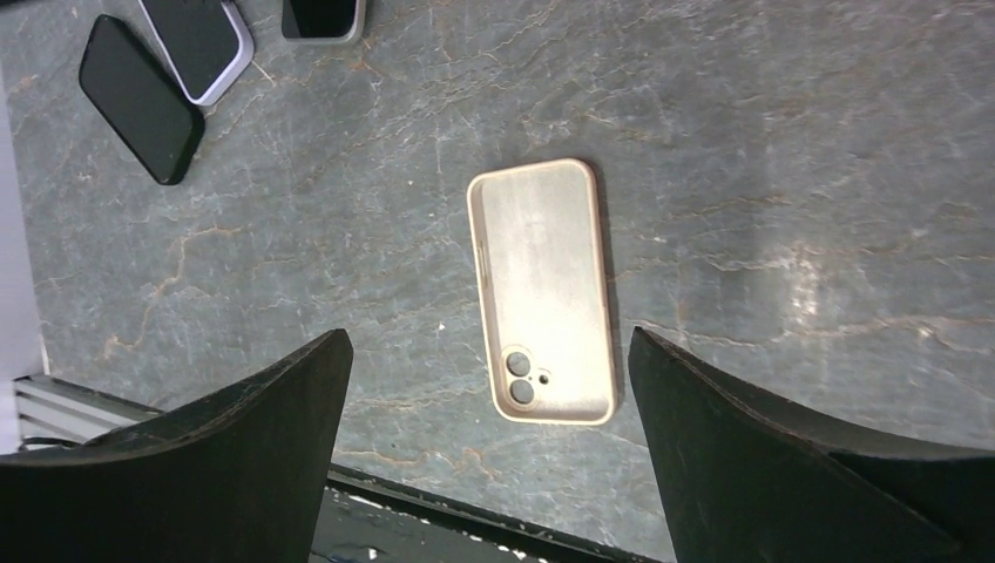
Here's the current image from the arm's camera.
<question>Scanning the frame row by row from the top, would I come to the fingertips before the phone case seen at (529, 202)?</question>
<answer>no</answer>
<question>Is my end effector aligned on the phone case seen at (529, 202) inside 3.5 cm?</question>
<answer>no</answer>
